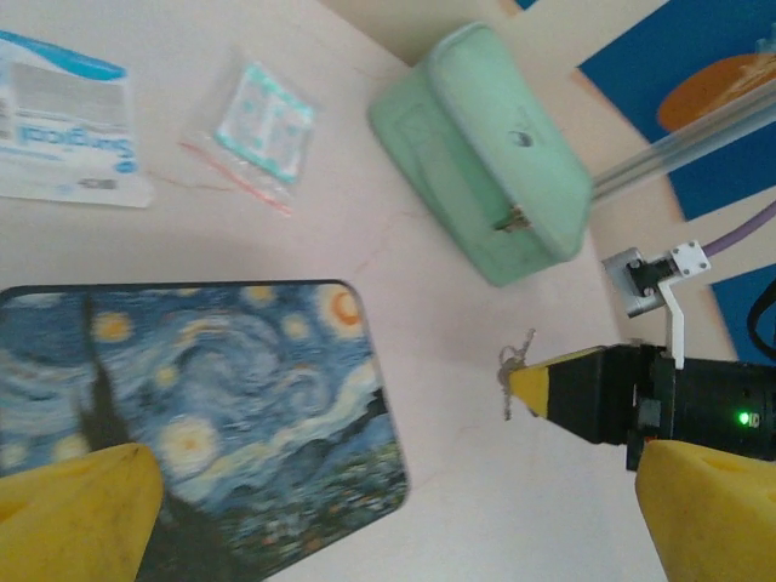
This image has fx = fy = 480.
vertical gripper-frame offset to the mint-green pouch near (462,124)?
0.021 m up
Would the gripper still be short of the mint-green pouch near (462,124) after advancing 0.2 m in the direction it points? Return a boolean.
true
Estimate the left/right move needed to align the gripper with the mint-green pouch near (462,124).
0.063 m right
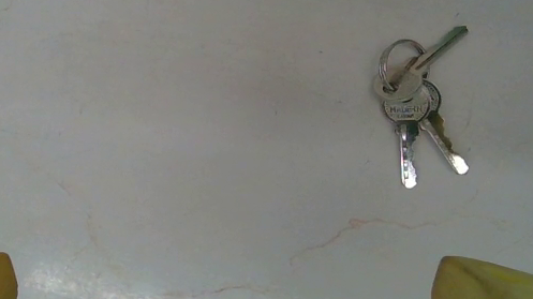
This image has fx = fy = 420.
vertical gripper-frame offset to the key near (431,124)?
0.003 m up
Would the gripper still be short of the key near (431,124) after advancing 0.05 m in the direction it points? Return a boolean.
true
Estimate the left/right move needed to align the gripper with the key near (431,124).
0.076 m right
